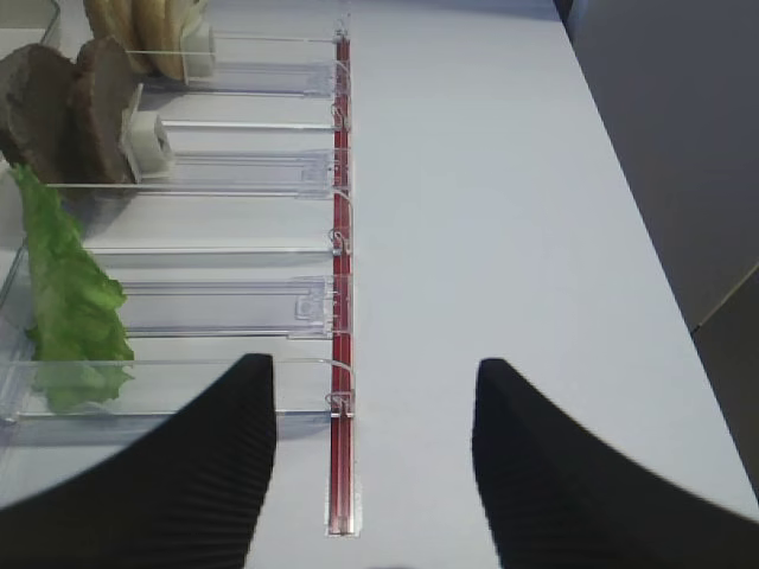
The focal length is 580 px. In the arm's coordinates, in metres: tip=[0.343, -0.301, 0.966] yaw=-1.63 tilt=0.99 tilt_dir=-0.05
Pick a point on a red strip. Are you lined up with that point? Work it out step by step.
Red strip: at (342, 298)
Spot straight below the gripper: (387, 541)
Gap right in the picture ≈ -0.025 m
Gap up in the picture ≈ 0.131 m
Picture right, in the arm's axes = (cos(yaw), sin(yaw)) = (cos(-1.63), sin(-1.63)) = (-0.059, -0.998)
Picture up, in the arm's axes = (-sin(yaw), cos(yaw)) = (0.998, -0.059)
Move = gap right × picture right + gap up × picture up = -0.025 × (-0.059, -0.998) + 0.131 × (0.998, -0.059) = (0.132, 0.017) m
New position = tip + move = (0.343, -0.301) + (0.132, 0.017) = (0.475, -0.284) m
Length of the move = √(0.132² + 0.017²) = 0.133 m
Lined up (within 0.02 m)? 0.133 ≥ 0.02, so no
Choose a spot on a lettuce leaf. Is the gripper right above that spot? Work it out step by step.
Lettuce leaf: at (65, 298)
Spot straight below the gripper: (387, 541)
Gap right in the picture ≈ -0.137 m
Gap up in the picture ≈ 0.085 m
Picture right, in the arm's axes = (cos(yaw), sin(yaw)) = (cos(-1.63), sin(-1.63)) = (-0.059, -0.998)
Picture up, in the arm's axes = (-sin(yaw), cos(yaw)) = (0.998, -0.059)
Move = gap right × picture right + gap up × picture up = -0.137 × (-0.059, -0.998) + 0.085 × (0.998, -0.059) = (0.093, 0.132) m
New position = tip + move = (0.343, -0.301) + (0.093, 0.132) = (0.436, -0.169) m
Length of the move = √(0.093² + 0.132²) = 0.161 m
Lined up (within 0.02 m)? 0.161 ≥ 0.02, so no
